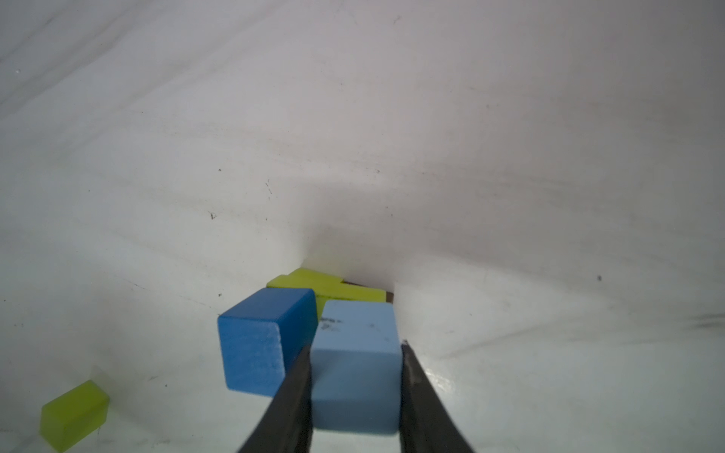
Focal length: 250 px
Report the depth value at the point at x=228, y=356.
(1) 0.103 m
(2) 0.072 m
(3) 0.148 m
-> (1)
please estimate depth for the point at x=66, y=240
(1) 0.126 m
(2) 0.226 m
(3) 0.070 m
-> (2)
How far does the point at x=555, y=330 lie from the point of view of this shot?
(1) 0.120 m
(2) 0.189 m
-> (1)
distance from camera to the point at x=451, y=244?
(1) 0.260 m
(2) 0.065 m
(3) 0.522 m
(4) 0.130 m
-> (4)
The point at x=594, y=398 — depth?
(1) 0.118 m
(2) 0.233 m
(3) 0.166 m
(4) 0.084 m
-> (1)
